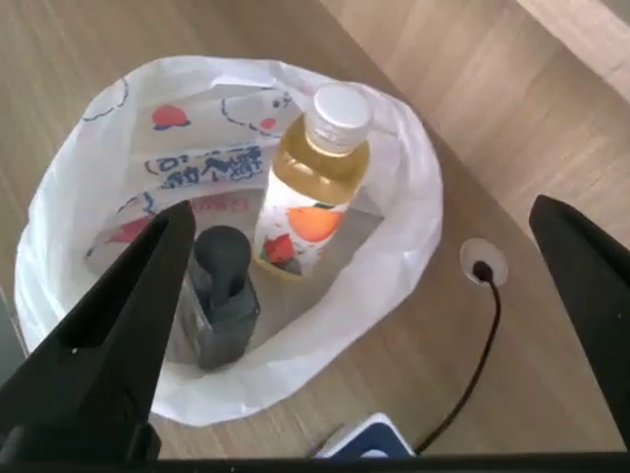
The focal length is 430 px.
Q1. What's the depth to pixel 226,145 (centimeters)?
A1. Approximately 38.3 cm.

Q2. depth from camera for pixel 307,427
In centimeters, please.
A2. Pixel 307,427 sits about 32.7 cm away.

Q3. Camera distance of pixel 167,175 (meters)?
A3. It's 0.370 m away.

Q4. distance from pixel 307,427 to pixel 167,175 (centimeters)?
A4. I get 23.7 cm.

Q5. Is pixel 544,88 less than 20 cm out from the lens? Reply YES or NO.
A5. NO.

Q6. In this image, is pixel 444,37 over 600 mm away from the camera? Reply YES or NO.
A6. NO.

